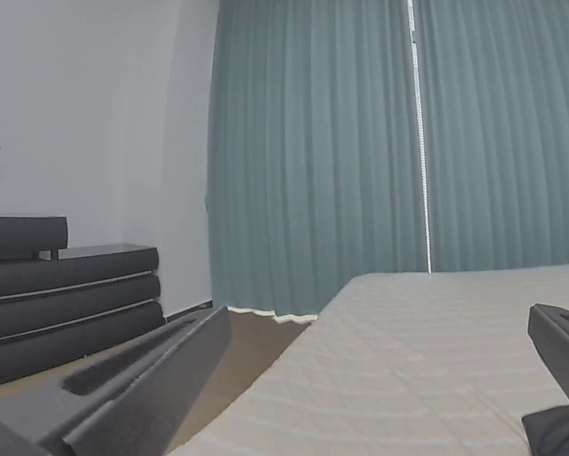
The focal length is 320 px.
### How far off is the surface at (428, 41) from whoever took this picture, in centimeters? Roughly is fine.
174 centimeters

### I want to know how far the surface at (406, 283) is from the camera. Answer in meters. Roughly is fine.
1.48 meters

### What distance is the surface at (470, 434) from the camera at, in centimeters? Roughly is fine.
44 centimeters

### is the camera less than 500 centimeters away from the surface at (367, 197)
yes

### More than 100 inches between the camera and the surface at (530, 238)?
no

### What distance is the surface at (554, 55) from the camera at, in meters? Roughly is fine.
1.38 meters

